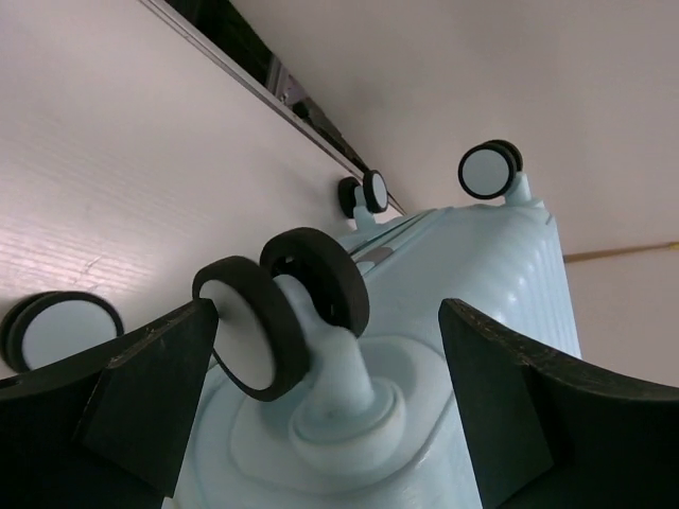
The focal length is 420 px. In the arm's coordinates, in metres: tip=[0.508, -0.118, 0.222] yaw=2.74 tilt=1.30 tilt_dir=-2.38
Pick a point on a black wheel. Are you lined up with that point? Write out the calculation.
Black wheel: at (347, 186)
Spot straight below the gripper: (72, 322)
Offset right in the picture ≈ 0.299 m
Offset up in the picture ≈ 0.184 m
Picture right, in the arm's axes = (cos(yaw), sin(yaw)) = (cos(2.74), sin(2.74)) = (-0.920, 0.391)
Picture up, in the arm's axes = (-sin(yaw), cos(yaw)) = (-0.391, -0.920)
Move = offset right × picture right + offset up × picture up = 0.299 × (-0.920, 0.391) + 0.184 × (-0.391, -0.920) = (-0.347, -0.052) m
Target = tip + move = (0.508, -0.118) + (-0.347, -0.052) = (0.161, -0.170) m
Length of the move = √((-0.347)² + (-0.052)²) = 0.351 m
Lined up (within 0.02 m)? 0.351 ≥ 0.02, so no
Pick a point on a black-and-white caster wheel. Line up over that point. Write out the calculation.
Black-and-white caster wheel: at (486, 172)
Spot straight below the gripper: (72, 322)
Offset right in the picture ≈ 0.260 m
Offset up in the picture ≈ 0.144 m
Picture right, in the arm's axes = (cos(yaw), sin(yaw)) = (cos(2.74), sin(2.74)) = (-0.920, 0.391)
Picture up, in the arm's axes = (-sin(yaw), cos(yaw)) = (-0.391, -0.920)
Move = offset right × picture right + offset up × picture up = 0.260 × (-0.920, 0.391) + 0.144 × (-0.391, -0.920) = (-0.296, -0.031) m
Target = tip + move = (0.508, -0.118) + (-0.296, -0.031) = (0.212, -0.149) m
Length of the move = √((-0.296)² + (-0.031)²) = 0.298 m
Already lined up (within 0.02 m)? 0.298 ≥ 0.02, so no
